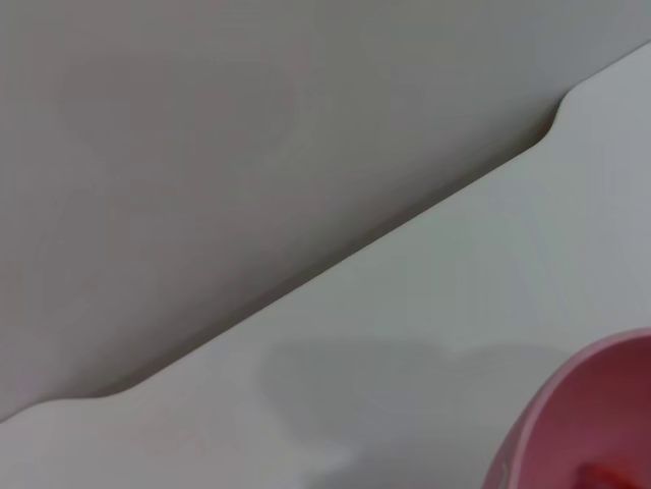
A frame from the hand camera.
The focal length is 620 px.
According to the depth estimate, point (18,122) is 23.1 cm from the camera.
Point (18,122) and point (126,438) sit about 18.3 cm from each other.
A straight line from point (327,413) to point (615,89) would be 30.4 cm long.
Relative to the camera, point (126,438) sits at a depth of 33.7 cm.
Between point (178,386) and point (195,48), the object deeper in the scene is point (178,386).
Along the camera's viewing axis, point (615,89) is 43.7 cm out.
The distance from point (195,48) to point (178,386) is 18.9 cm.
